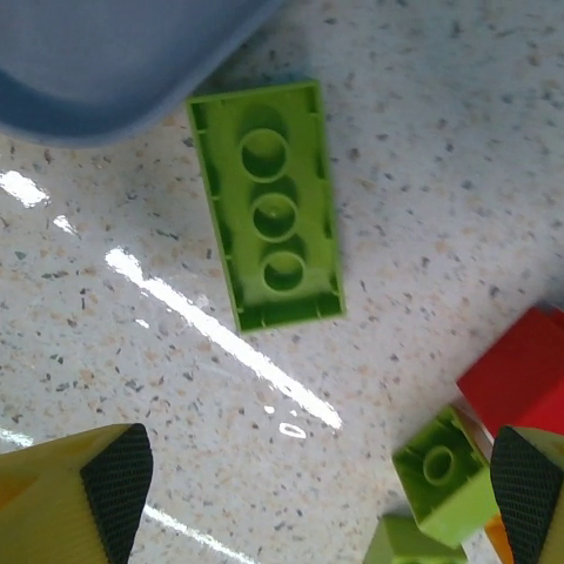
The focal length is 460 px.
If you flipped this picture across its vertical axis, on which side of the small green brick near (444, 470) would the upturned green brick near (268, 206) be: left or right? right
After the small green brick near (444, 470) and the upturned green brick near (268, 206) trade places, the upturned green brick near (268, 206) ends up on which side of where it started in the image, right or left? right
